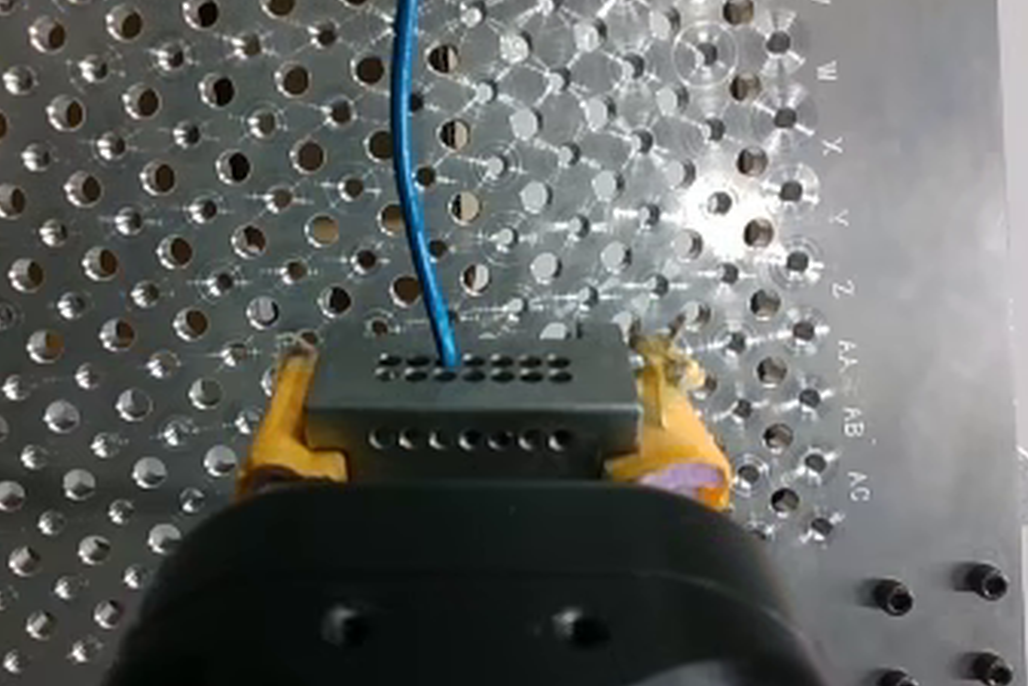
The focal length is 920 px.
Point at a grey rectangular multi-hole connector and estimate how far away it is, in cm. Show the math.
Pixel: (520, 416)
Opposite edges: (309, 415), (635, 400)
Span in the image = √((635 − 309)² + (415 − 400)²) = 326 px
Physical span ≈ 4.3 cm
Depth = focal length × physical span ÷ span in the image = 920 × 4.3 ÷ 326 = 12.1 cm
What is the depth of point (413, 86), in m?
0.256
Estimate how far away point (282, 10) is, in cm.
25.3
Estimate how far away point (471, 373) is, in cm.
12.5
